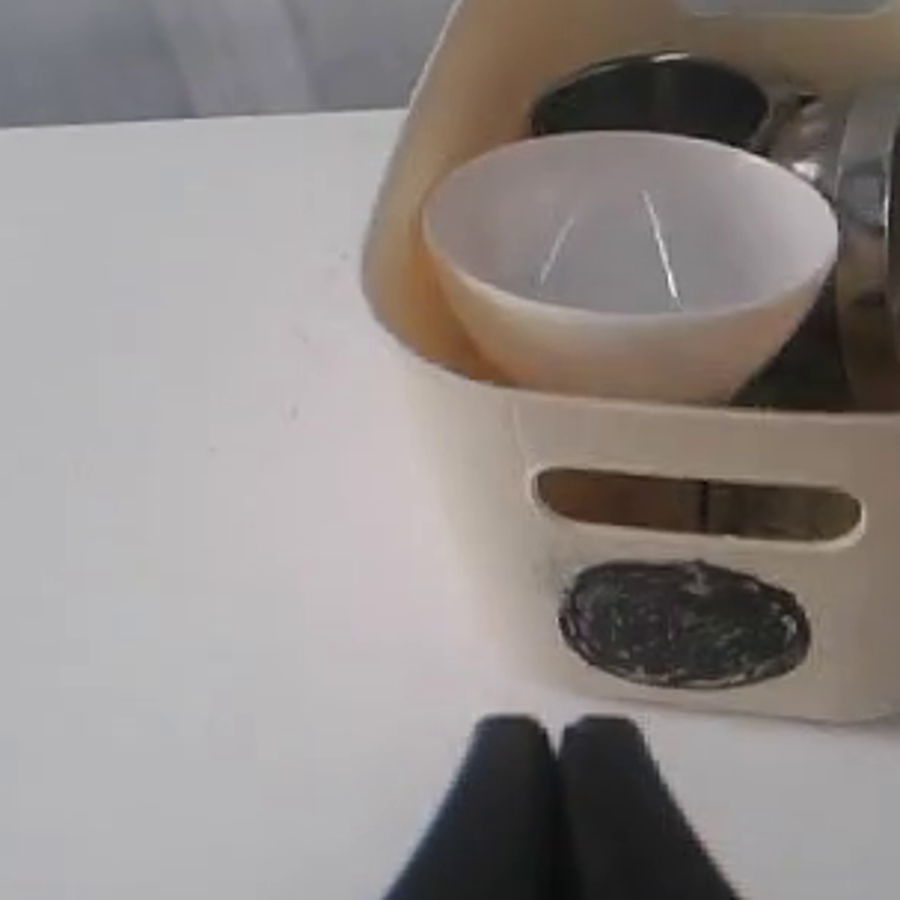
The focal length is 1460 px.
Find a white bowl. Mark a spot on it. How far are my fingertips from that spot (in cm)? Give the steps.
Where the fingertips would meet: at (556, 823), depth ≈ 12.0 cm
White bowl: at (616, 262), depth ≈ 40.4 cm
Forward = object depth - fingertip depth = 40.4 - 12.0 = 28.4 cm
Right of the fingertips ≈ 2.1 cm
Down from the fingertips ≈ -7.9 cm
Straight-line distance = √(forward² + right² + down²) = √(28.4² + 2.1² + (-7.9)²) = 29.6 cm
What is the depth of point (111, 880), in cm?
41.2
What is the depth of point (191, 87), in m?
0.734
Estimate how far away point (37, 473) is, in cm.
53.1
